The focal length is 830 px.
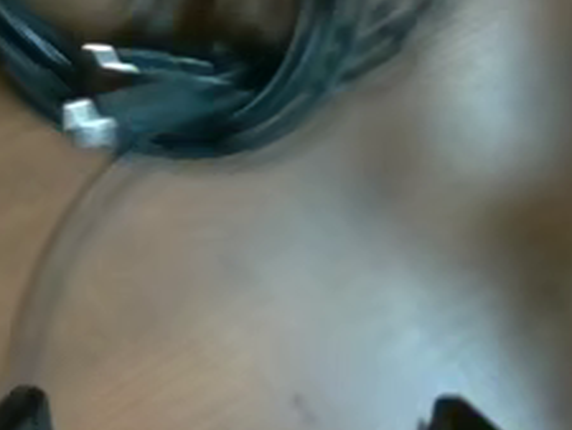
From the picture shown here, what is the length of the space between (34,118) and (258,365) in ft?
0.345

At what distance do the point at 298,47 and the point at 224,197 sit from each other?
1.93 inches

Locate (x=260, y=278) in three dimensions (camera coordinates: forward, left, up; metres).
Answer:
(0.255, 0.008, -0.019)

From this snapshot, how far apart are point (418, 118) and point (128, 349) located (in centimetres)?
11.5

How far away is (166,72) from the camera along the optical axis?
8.34 inches

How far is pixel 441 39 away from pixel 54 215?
13.2 cm

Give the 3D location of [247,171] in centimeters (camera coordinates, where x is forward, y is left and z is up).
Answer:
(24.3, 1.1, 1.3)

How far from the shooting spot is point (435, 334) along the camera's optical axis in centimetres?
29.4

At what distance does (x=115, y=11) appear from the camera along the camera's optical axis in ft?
0.698

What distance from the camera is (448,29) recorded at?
26.2cm

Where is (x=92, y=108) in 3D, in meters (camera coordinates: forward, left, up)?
(0.202, 0.048, 0.027)

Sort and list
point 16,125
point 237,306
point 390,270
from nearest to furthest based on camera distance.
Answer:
point 16,125, point 237,306, point 390,270

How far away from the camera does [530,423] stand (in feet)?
1.080

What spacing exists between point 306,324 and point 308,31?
9.5cm

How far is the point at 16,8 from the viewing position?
0.651 ft

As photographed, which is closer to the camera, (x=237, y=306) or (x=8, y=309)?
(x=8, y=309)

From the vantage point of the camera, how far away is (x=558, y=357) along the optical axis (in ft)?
1.070

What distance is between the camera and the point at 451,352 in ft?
0.984

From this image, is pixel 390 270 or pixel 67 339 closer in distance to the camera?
pixel 67 339

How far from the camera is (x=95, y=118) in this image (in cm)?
20.3

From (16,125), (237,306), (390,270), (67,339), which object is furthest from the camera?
(390,270)
